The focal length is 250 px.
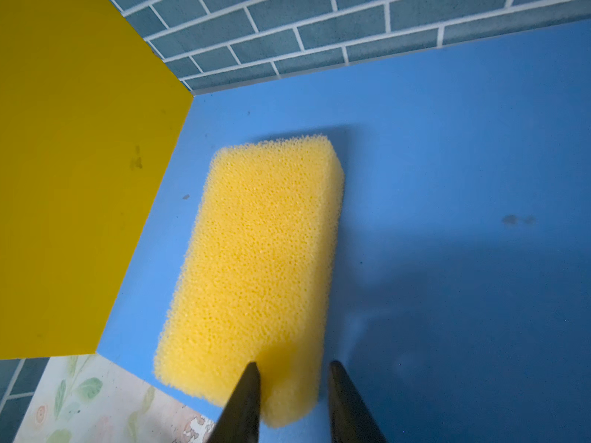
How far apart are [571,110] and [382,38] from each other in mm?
312

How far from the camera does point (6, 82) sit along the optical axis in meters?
0.122

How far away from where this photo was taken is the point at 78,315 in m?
0.152

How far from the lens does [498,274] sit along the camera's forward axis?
97mm

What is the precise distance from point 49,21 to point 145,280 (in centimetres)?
14.4

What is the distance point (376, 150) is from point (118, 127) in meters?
0.167

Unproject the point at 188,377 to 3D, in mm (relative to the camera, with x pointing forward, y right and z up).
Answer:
(100, -44, -61)

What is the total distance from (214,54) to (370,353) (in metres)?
0.508

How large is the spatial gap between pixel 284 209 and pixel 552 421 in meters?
0.113

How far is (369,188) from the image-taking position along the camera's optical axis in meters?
0.130

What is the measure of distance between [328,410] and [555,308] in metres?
0.087

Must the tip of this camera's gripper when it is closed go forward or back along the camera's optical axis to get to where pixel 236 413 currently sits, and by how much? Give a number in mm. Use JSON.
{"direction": "back", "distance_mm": 26}

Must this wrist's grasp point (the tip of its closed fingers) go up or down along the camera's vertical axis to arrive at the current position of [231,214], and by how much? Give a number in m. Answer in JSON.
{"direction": "up", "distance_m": 0.057}

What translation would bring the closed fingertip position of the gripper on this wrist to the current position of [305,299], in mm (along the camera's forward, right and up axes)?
(4, 7, 26)

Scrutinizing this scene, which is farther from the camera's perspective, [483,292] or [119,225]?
[119,225]

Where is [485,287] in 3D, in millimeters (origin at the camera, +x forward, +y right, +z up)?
(97, 74, -24)

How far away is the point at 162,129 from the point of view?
0.197m

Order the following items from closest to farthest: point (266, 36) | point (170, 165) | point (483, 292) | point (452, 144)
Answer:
point (483, 292), point (452, 144), point (170, 165), point (266, 36)

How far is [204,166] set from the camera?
0.186 meters

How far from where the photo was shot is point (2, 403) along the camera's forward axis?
1.285 feet

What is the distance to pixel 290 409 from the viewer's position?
85 mm

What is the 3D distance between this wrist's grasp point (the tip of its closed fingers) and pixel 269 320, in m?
0.020

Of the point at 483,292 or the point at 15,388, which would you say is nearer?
the point at 483,292

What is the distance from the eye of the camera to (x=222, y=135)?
0.191m

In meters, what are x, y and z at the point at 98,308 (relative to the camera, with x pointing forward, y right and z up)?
(0.161, -0.131, -0.054)

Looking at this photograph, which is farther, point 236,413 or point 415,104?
point 415,104

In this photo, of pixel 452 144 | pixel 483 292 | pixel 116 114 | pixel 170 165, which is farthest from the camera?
pixel 170 165
